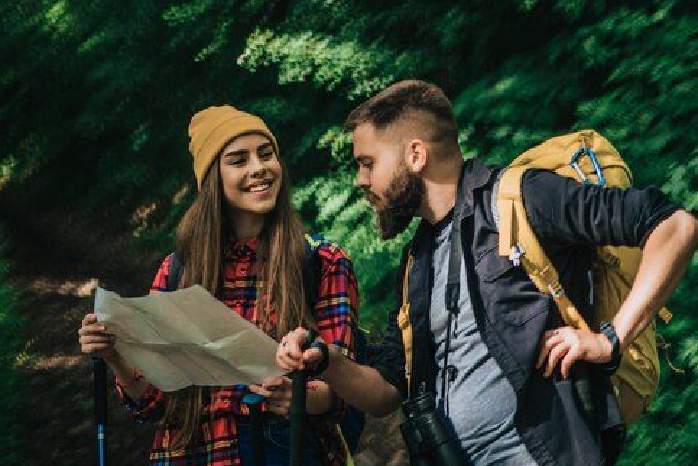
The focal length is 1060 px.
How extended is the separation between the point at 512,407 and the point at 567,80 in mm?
3834

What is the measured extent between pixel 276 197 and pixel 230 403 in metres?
0.68

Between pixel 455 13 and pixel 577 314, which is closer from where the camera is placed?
pixel 577 314

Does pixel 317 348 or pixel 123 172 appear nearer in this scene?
pixel 317 348

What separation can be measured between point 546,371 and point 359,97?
5262 millimetres

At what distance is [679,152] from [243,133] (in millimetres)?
2875

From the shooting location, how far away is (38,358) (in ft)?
29.4

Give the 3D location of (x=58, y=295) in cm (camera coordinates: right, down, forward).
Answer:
(-274, 59, 1010)

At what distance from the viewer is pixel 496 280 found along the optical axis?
287 centimetres

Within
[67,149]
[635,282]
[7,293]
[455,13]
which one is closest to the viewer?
[635,282]

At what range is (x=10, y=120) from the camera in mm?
11713

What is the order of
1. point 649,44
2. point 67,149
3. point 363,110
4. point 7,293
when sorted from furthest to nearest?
point 67,149, point 7,293, point 649,44, point 363,110

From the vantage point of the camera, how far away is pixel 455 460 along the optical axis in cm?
288

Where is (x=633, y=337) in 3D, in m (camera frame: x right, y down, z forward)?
(0.73, 0.27, 2.72)

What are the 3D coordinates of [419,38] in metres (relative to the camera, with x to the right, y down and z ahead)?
(0.52, -1.42, 7.74)

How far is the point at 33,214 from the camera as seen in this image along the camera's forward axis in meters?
11.6

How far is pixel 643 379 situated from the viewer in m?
2.94

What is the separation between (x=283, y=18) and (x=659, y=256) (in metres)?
6.28

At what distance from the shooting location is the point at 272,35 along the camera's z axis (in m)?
7.97

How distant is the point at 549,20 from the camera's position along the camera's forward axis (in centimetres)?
693

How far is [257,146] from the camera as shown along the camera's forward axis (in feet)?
11.5

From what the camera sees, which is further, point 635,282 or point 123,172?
point 123,172

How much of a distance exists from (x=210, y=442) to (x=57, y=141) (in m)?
8.81
